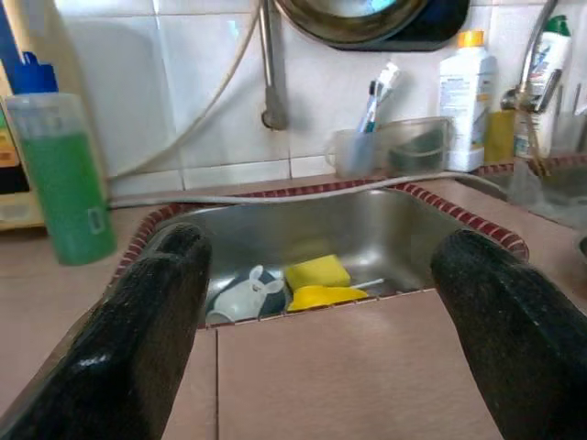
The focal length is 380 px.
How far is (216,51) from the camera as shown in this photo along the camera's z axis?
58.0cm

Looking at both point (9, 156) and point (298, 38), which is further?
point (298, 38)

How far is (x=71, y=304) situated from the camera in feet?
1.032

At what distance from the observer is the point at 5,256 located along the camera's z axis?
0.415 meters

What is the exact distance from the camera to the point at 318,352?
0.243m

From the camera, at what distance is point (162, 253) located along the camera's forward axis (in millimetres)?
81

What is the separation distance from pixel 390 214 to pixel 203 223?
298 millimetres

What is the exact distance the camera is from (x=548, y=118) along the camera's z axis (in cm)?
67.2

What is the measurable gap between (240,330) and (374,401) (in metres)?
0.109

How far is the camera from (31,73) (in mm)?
340

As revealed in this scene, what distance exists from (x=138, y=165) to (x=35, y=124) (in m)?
0.259

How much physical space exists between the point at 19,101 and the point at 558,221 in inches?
22.39

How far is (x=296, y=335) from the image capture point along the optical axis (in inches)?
10.27

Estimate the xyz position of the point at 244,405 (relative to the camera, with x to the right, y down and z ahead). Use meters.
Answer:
(-0.028, 0.105, 0.207)

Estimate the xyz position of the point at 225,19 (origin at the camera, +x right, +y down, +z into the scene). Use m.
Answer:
(-0.108, -0.308, 0.570)

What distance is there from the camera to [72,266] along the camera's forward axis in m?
0.384

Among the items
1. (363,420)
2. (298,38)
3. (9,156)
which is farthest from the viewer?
(298,38)

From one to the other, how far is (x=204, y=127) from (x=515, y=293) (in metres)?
0.597

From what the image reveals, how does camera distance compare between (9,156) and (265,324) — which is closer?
(265,324)

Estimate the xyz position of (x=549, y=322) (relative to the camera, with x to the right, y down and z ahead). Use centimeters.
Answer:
(4.4, 1.8, 6.3)

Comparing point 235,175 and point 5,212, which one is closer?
point 5,212

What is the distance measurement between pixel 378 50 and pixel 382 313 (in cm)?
50.6

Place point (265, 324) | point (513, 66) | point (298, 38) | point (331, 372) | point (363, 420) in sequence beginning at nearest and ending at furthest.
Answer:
1. point (363, 420)
2. point (331, 372)
3. point (265, 324)
4. point (298, 38)
5. point (513, 66)
